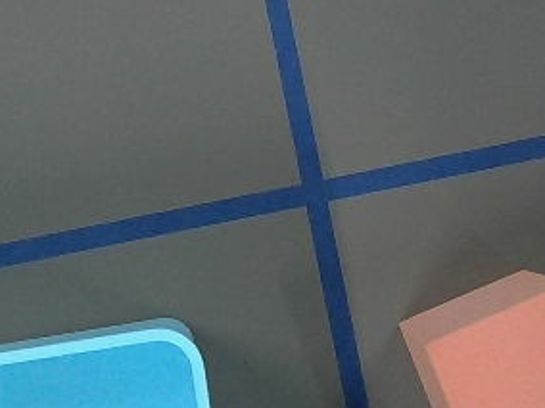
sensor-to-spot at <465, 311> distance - 37.7 centimetres
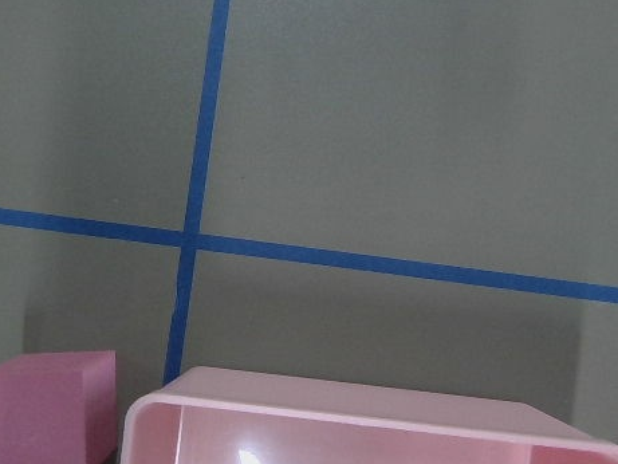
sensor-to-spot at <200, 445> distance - 39.5 centimetres
